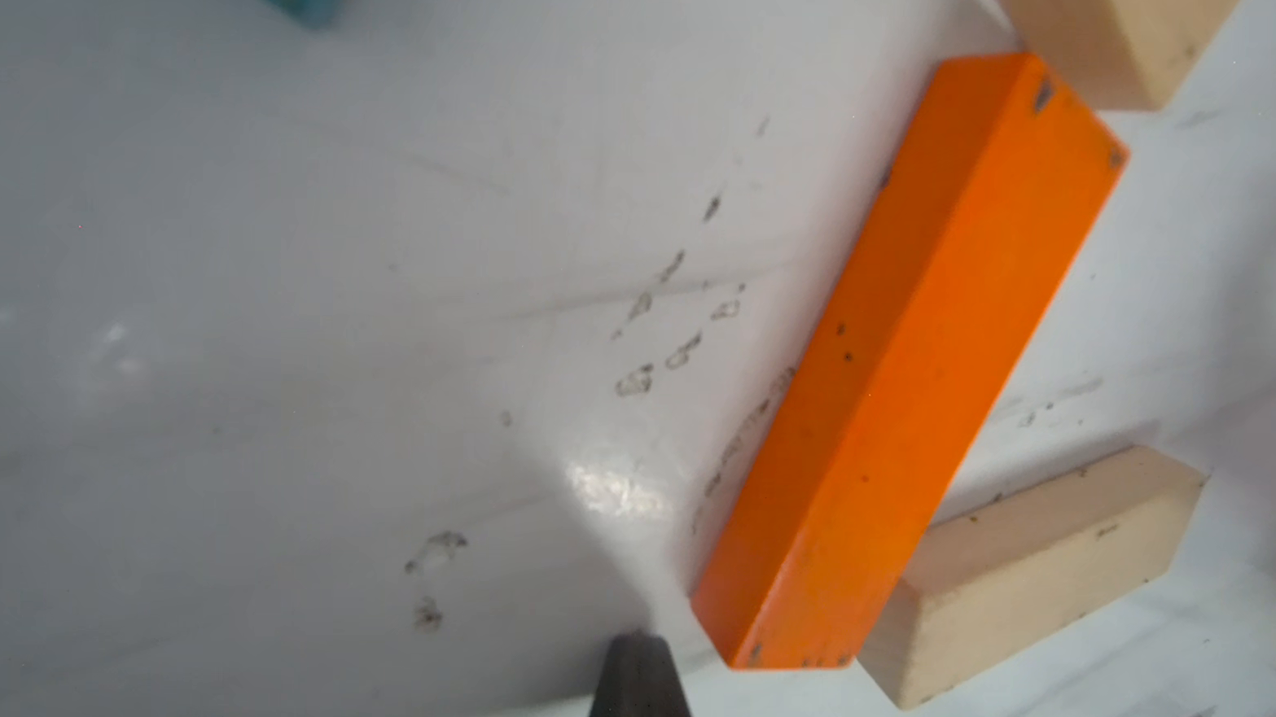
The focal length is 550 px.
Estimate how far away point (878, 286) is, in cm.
7.7
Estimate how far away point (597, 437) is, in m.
0.077
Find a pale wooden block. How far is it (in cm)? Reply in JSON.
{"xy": [1023, 566], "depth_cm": 10.7}
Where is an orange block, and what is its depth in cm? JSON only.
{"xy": [1006, 168], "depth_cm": 7.0}
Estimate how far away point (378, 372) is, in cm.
6.3
